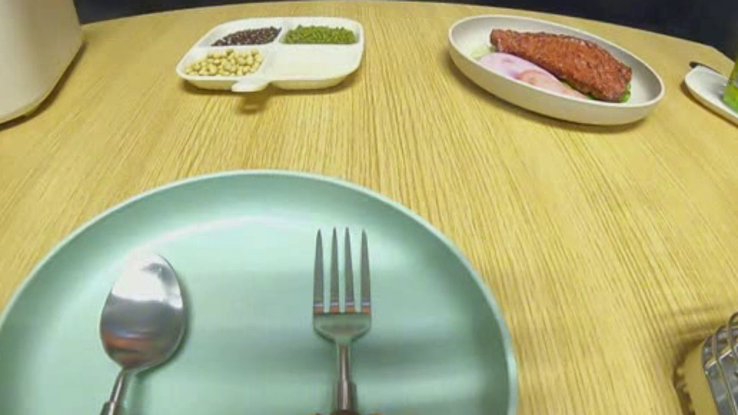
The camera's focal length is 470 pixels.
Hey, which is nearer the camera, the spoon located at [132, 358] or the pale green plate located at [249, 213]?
spoon
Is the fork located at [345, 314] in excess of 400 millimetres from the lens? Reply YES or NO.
NO.
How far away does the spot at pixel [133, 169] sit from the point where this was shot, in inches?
10.7
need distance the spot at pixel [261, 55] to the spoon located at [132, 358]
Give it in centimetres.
31.2
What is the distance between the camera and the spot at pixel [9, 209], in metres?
0.237
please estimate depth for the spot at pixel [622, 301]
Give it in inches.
7.9
